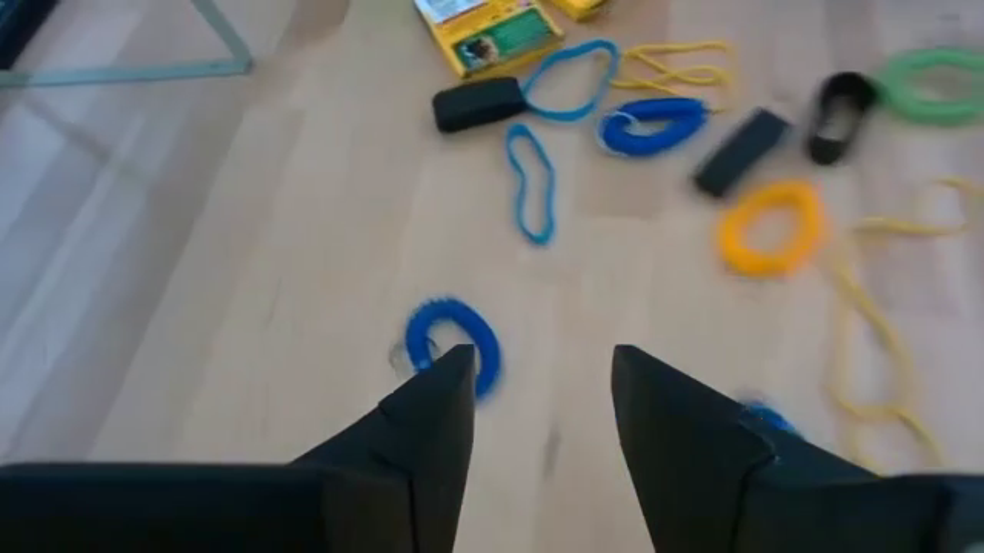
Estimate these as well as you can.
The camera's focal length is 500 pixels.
Measured along the approach axis, the fingertips are short of the thin blue coil at pixel x=517, y=131 by 221mm.
Moving straight along its axis, the tool tip reaches the level of the yellow box at pixel x=497, y=36 after 264mm.
I need to move sideways to line up with the yellow box at pixel x=497, y=36, and the move is 10mm left.
Going by the hand-eye camera, the hand must shift toward the thin blue coil at pixel x=517, y=131 up.
